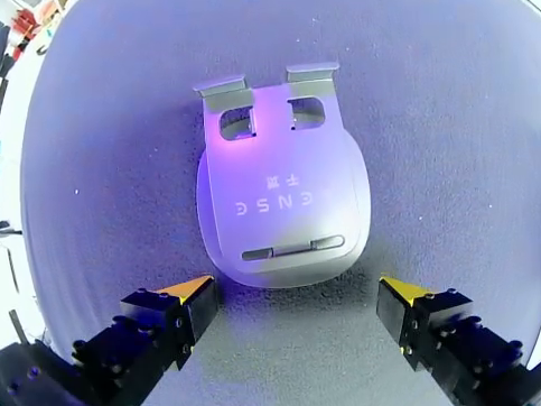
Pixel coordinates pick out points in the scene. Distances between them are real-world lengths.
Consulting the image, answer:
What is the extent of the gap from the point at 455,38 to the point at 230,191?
19.0 centimetres

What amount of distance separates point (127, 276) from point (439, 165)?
19.0cm

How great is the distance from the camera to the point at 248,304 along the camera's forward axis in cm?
11.3

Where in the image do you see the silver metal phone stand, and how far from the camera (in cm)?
[282,203], 9.2 cm

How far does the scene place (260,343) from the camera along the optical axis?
4.44 inches

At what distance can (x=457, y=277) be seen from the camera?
0.105 meters

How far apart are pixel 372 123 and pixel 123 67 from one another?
0.521 ft

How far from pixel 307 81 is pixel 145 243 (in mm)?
115

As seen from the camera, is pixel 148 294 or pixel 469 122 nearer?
pixel 148 294

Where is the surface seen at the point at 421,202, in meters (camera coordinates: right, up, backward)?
(0.079, 0.000, -0.107)

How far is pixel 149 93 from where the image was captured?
114mm

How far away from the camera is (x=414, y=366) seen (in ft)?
0.192

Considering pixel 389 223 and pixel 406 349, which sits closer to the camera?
pixel 406 349

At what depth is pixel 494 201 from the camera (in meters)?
0.102

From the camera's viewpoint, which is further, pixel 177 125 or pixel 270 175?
pixel 177 125

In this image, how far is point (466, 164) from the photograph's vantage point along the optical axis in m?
0.104

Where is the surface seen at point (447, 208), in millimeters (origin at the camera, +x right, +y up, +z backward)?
(98, -4, -105)

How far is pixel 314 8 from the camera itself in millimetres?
108
